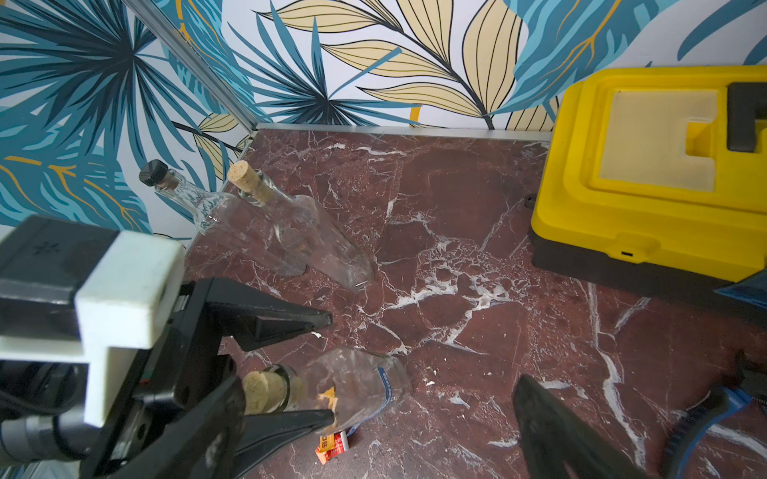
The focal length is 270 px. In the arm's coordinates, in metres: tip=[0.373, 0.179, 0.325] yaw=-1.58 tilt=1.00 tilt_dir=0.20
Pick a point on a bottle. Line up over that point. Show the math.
Bottle: pixel (227, 220)
Spot straight below the gripper: (450, 395)
Error right in the picture ≈ -0.254 m
Error up in the picture ≈ 0.189 m
Picture right, in the arm's axes = (cos(yaw), sin(yaw)) = (cos(-1.58), sin(-1.58)) = (-0.009, -1.000)
Picture up, in the arm's axes = (-sin(yaw), cos(yaw)) = (1.000, -0.009)
Move = error right * picture right + error up * picture up = -0.254 * (-0.009, -1.000) + 0.189 * (1.000, -0.009) = (0.191, 0.252) m
Target = tip + move = (0.373, 0.179) + (0.191, 0.252) = (0.564, 0.431) m
Distance to move = sqrt(0.191^2 + 0.252^2) = 0.316 m
Already lined up (within 0.02 m)? 0.316 >= 0.02, so no
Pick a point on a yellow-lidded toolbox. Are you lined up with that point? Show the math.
Yellow-lidded toolbox: pixel (648, 193)
Spot straight below the gripper: (450, 395)
Error right in the picture ≈ 0.183 m
Error up in the picture ≈ 0.130 m
Picture right, in the arm's axes = (cos(yaw), sin(yaw)) = (cos(-1.58), sin(-1.58)) = (-0.009, -1.000)
Picture up, in the arm's axes = (-sin(yaw), cos(yaw)) = (1.000, -0.009)
Move = error right * picture right + error up * picture up = 0.183 * (-0.009, -1.000) + 0.130 * (1.000, -0.009) = (0.128, -0.184) m
Target = tip + move = (0.373, 0.179) + (0.128, -0.184) = (0.501, -0.005) m
Distance to move = sqrt(0.128^2 + (-0.184)^2) = 0.224 m
Lined up (within 0.02 m)? 0.224 >= 0.02, so no
